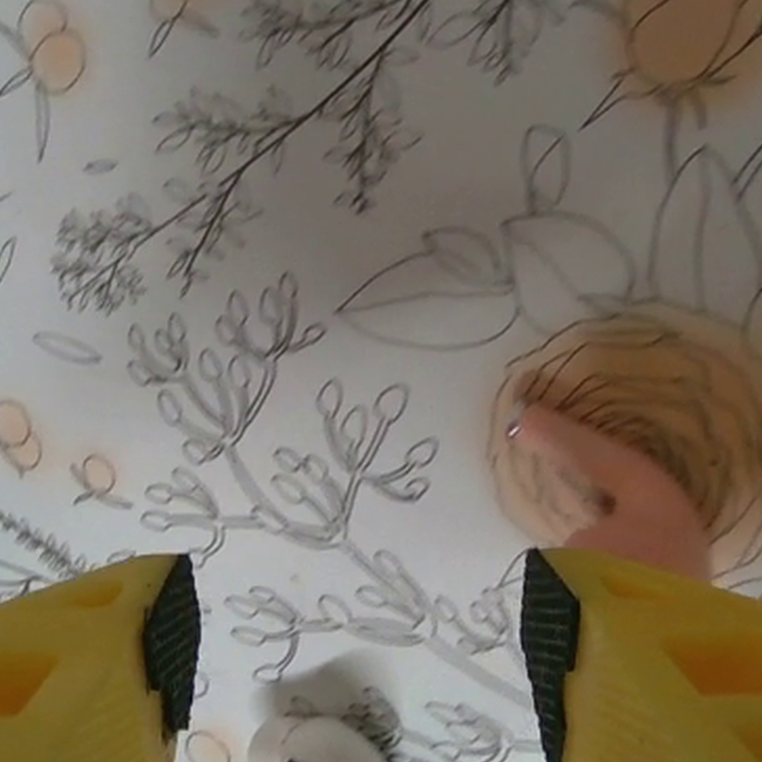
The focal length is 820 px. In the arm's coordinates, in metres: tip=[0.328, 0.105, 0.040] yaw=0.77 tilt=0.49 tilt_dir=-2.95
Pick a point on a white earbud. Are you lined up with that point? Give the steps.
White earbud: at (300, 746)
Spot straight below the gripper: (438, 490)
Offset right in the image ≈ -0.021 m
Offset up in the image ≈ -0.046 m
Image right, in the arm's axes = (cos(yaw), sin(yaw)) = (cos(0.77), sin(0.77)) = (0.718, 0.696)
Image up, in the arm's axes = (-sin(yaw), cos(yaw)) = (-0.696, 0.718)
Move = offset right × image right + offset up × image up = -0.021 × (0.718, 0.696) + (-0.046) × (-0.696, 0.718) = (0.017, -0.048) m
Goal = tip + move = (0.328, 0.105) + (0.017, -0.048) = (0.345, 0.057) m
Distance to move = √(0.017² + (-0.048)²) = 0.051 m
Lined up (within 0.02 m)? 0.051 ≥ 0.02, so no
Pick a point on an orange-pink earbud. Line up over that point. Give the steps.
Orange-pink earbud: at (597, 499)
Spot straight below the gripper: (438, 490)
Offset right in the image ≈ 0.023 m
Offset up in the image ≈ 0.002 m
Image right, in the arm's axes = (cos(yaw), sin(yaw)) = (cos(0.77), sin(0.77)) = (0.718, 0.696)
Image up, in the arm's axes = (-sin(yaw), cos(yaw)) = (-0.696, 0.718)
Move = offset right × image right + offset up × image up = 0.023 × (0.718, 0.696) + 0.002 × (-0.696, 0.718) = (0.015, 0.017) m
Goal = tip + move = (0.328, 0.105) + (0.015, 0.017) = (0.343, 0.122) m
Distance to move = √(0.015² + 0.017²) = 0.023 m
Already lined up (within 0.02 m)? 0.023 ≥ 0.02, so no
